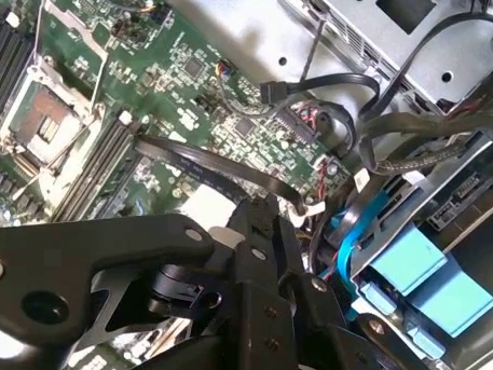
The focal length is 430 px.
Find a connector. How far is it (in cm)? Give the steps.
Pixel: (274, 92)
Edges: (260, 92), (289, 92)
Size in pixels = 289 - 260 = 29 px
Real size ≈ 2.0 cm
Depth = focal length · real size / size in pixels = 430 · 2.0 / 29 = 29.7 cm
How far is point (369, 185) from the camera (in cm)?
22.3
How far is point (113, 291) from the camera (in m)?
0.092
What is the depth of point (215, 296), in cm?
10.9
